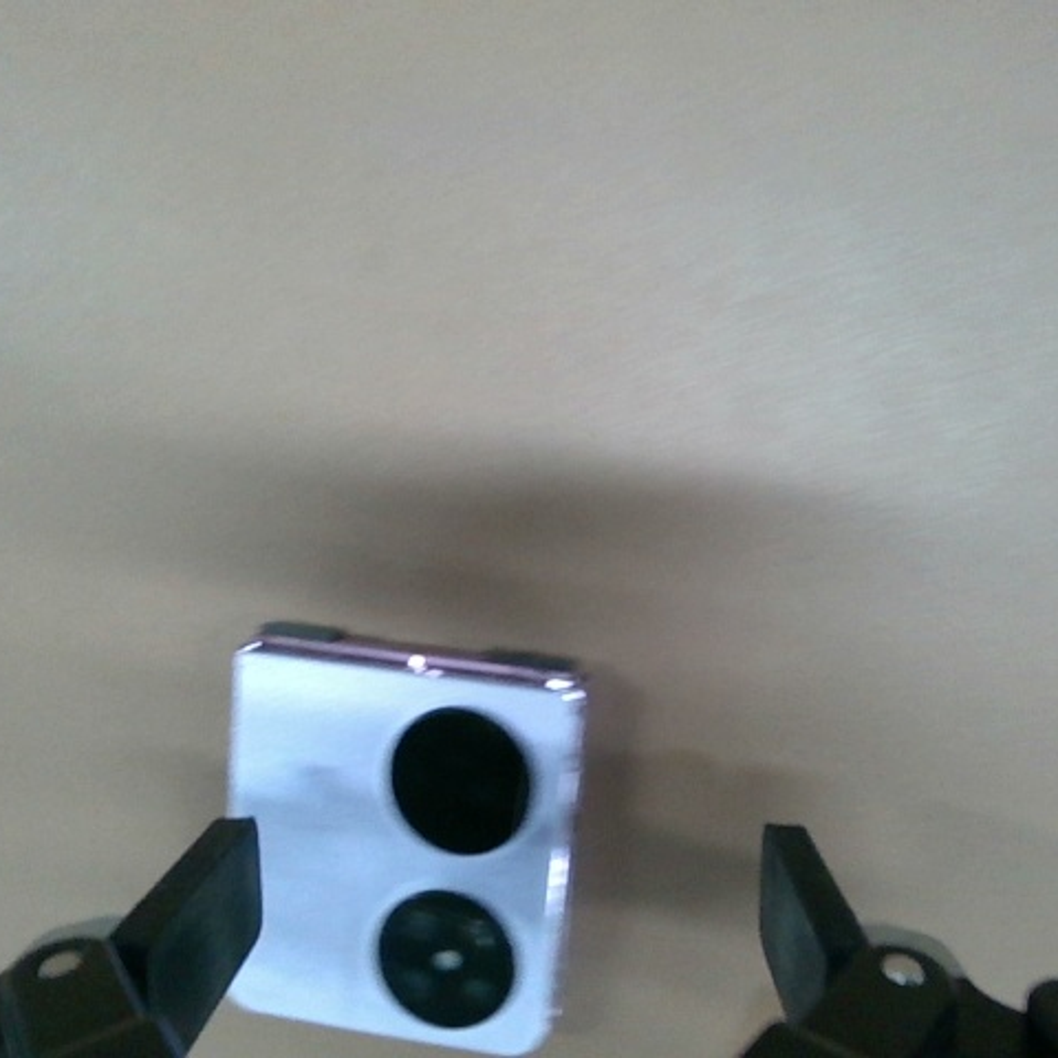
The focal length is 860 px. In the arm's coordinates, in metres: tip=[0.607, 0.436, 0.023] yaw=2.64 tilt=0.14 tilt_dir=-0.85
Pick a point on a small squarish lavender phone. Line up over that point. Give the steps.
Small squarish lavender phone: at (408, 849)
Spot straight below the gripper: (529, 817)
Error right in the picture ≈ -0.026 m
Error up in the picture ≈ -0.009 m
Picture right, in the arm's axes = (cos(yaw), sin(yaw)) = (cos(2.64), sin(2.64)) = (-0.877, 0.481)
Picture up, in the arm's axes = (-sin(yaw), cos(yaw)) = (-0.481, -0.877)
Move = error right · picture right + error up · picture up = -0.026 · (-0.877, 0.481) + (-0.009) · (-0.481, -0.877) = (0.027, -0.005) m
New position = tip + move = (0.607, 0.436) + (0.027, -0.005) = (0.634, 0.431) m
Length of the move = √(0.027² + (-0.005)²) = 0.027 m
Already lined up (within 0.02 m)? 0.027 ≥ 0.02, so no
